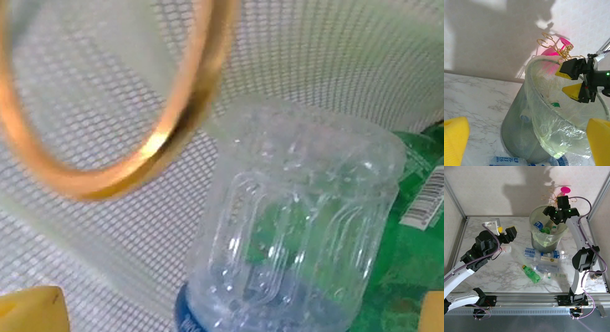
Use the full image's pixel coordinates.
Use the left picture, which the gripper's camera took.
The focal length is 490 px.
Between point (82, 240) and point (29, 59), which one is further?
point (82, 240)

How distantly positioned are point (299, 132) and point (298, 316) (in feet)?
0.185

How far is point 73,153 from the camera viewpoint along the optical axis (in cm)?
14.6

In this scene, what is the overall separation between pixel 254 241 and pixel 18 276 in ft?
0.245

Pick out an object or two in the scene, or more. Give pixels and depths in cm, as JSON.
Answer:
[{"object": "barcode", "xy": [433, 197], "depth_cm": 19.7}]

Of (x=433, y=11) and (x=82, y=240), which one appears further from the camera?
(x=82, y=240)

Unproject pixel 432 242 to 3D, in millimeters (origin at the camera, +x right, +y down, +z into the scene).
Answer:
(81, 30, 189)

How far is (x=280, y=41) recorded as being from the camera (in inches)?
5.72

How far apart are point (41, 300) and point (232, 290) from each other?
80mm

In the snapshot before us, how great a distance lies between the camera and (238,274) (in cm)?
15.5

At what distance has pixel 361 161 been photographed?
0.151 meters

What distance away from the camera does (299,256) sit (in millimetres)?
150

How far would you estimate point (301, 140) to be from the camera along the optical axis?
5.99 inches

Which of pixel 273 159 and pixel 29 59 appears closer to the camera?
pixel 29 59

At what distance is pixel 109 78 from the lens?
0.431 feet

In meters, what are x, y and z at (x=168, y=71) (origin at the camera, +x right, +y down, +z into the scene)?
(-0.015, -0.026, 0.136)

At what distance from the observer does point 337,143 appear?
15.1 centimetres
